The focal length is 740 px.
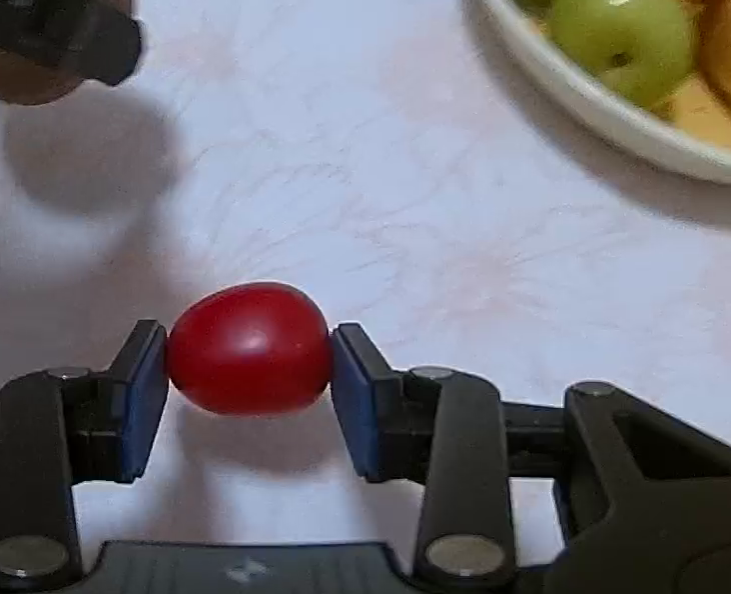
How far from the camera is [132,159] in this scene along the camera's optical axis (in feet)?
0.753

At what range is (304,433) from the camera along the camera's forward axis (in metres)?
0.198

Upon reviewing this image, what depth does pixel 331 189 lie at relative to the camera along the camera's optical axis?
0.767 ft

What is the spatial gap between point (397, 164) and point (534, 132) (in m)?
0.054

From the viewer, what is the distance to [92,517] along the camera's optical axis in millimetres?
178

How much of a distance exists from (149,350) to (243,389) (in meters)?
0.019

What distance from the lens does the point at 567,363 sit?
217mm

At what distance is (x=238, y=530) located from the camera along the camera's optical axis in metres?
0.184

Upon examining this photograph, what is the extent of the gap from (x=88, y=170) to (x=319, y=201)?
0.246 ft

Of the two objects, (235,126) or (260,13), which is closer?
(235,126)

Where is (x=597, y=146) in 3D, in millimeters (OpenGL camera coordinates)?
(85, 51, -257)

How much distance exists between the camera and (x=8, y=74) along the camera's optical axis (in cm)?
16.5

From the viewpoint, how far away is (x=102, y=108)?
23.7 cm

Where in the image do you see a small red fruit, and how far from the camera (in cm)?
[250, 349], 13.2 cm

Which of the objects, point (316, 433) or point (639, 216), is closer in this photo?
point (316, 433)

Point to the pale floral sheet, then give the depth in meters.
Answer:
(434,249), 0.229 meters

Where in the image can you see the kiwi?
(15, 74)

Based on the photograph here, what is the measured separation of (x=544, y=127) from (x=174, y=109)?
0.429ft

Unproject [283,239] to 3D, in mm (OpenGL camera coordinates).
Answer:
(-25, 17, -224)

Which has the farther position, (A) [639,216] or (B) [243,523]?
(A) [639,216]
